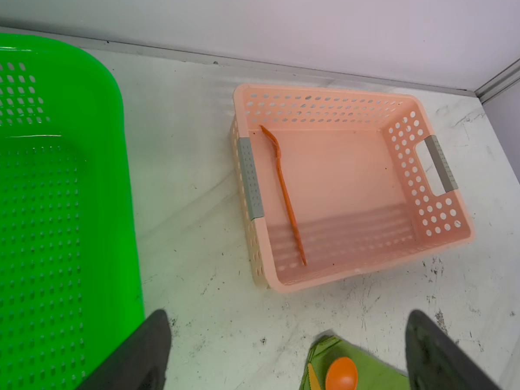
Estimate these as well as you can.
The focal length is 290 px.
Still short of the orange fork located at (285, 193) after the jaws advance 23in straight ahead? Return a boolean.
false
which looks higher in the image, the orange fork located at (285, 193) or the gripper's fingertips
The orange fork located at (285, 193) is higher in the image.
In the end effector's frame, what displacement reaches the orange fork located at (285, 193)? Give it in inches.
It's 0.1in to the left, 4.6in down and 10.2in forward in the gripper's frame.
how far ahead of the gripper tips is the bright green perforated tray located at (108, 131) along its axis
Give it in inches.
Something like 6.8in.
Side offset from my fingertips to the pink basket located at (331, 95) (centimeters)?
5.8cm to the right, more or less.
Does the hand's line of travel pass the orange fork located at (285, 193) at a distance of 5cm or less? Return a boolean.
false
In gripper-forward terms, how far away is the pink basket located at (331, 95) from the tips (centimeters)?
31.7cm ahead.
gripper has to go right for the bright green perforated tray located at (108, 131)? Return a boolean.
false
